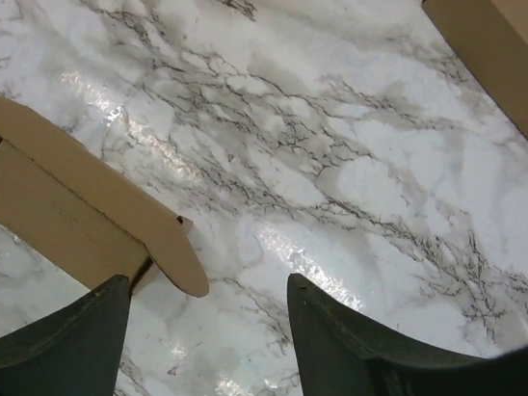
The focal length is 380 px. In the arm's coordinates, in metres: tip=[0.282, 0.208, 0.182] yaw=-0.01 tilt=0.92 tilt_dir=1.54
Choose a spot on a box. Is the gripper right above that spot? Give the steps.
Box: at (39, 183)
Spot straight below the gripper: (208, 267)
Offset right in the image ≈ -0.093 m
Offset up in the image ≈ 0.051 m
Image right, in the arm's axes = (cos(yaw), sin(yaw)) = (cos(-0.01), sin(-0.01)) = (1.000, -0.010)
Image up, in the arm's axes = (-sin(yaw), cos(yaw)) = (0.010, 1.000)
Move = offset right × image right + offset up × image up = -0.093 × (1.000, -0.010) + 0.051 × (0.010, 1.000) = (-0.092, 0.052) m
Goal = tip + move = (0.282, 0.208) + (-0.092, 0.052) = (0.190, 0.260) m
Distance to move = √((-0.092)² + 0.052²) = 0.106 m
Lined up (within 0.02 m)? 0.106 ≥ 0.02, so no
